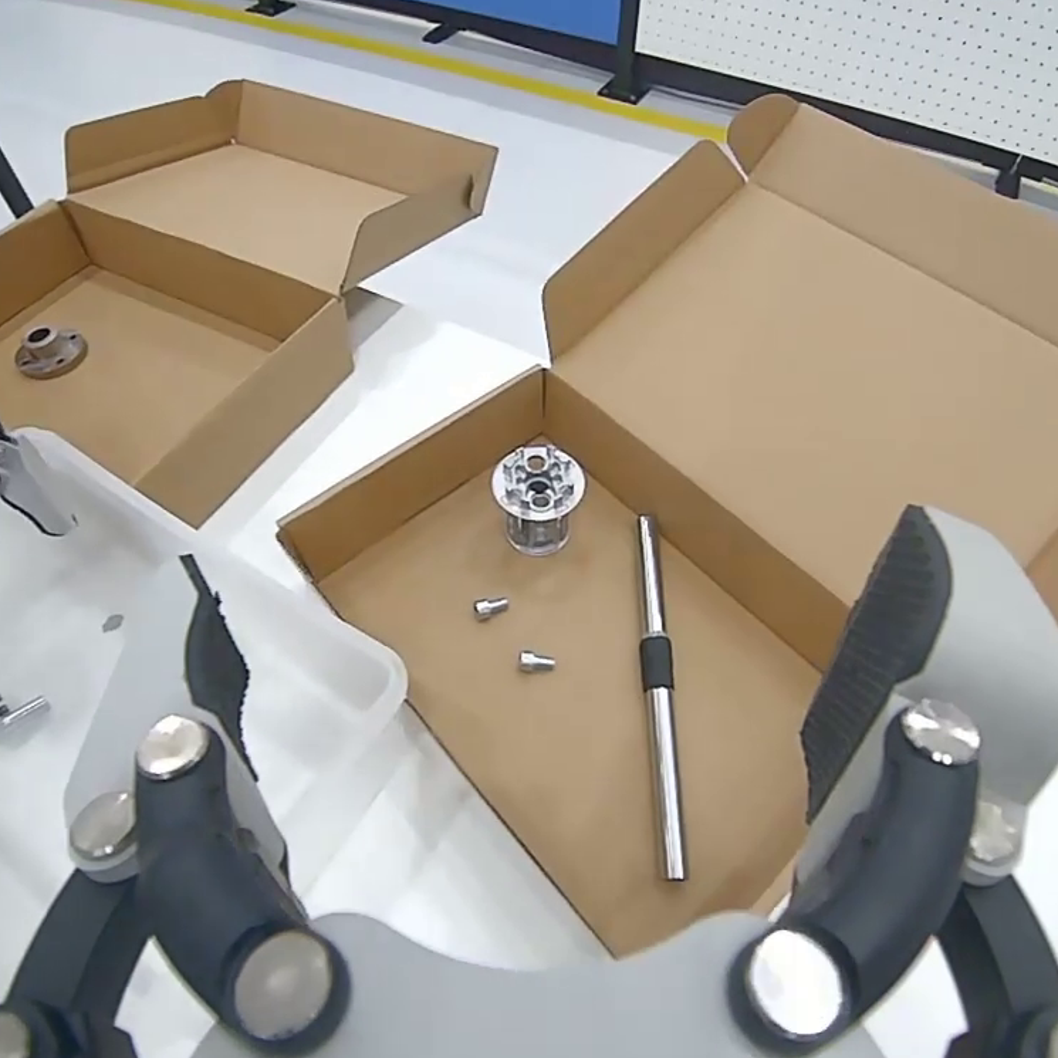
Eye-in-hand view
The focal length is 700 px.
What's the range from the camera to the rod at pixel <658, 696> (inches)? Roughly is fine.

I'd estimate 15 in.

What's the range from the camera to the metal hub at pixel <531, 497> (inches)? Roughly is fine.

I'd estimate 16 in.

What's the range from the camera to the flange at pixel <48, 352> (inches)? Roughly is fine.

I'd estimate 21 in.

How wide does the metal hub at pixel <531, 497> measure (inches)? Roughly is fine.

Somewhere near 2 in.

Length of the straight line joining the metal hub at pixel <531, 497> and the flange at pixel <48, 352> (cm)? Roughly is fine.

Around 43 cm.

